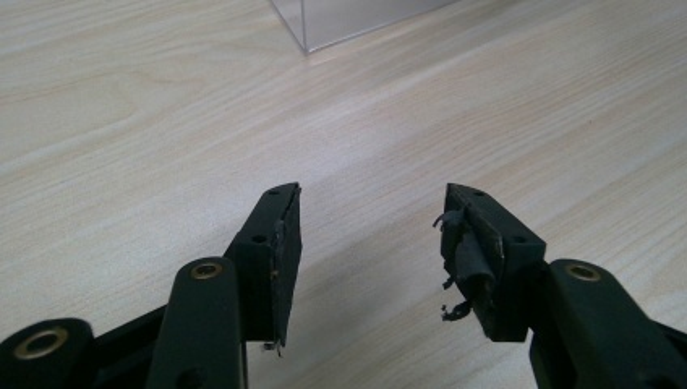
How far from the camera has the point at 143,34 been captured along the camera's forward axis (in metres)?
0.17

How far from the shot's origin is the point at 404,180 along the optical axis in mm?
143

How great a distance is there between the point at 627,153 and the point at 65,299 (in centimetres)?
22.8

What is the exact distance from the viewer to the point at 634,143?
0.507 feet

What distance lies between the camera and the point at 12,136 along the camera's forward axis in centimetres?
14.4

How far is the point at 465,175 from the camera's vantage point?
14.5 centimetres

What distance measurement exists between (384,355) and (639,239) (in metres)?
0.11

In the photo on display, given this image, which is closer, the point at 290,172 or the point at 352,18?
the point at 290,172

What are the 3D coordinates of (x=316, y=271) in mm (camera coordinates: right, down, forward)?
(-10, 27, 126)

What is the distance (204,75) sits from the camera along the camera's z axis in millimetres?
161

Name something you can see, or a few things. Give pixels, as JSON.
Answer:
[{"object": "rack", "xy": [355, 15]}]

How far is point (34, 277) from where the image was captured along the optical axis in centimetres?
12.1

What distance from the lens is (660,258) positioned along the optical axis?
0.435 ft

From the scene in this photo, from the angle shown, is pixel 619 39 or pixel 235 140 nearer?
pixel 235 140

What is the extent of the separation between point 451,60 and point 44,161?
183 mm

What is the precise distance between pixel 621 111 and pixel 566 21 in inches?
2.32

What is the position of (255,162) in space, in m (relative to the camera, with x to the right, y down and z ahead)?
(-0.036, -0.013, 0.143)
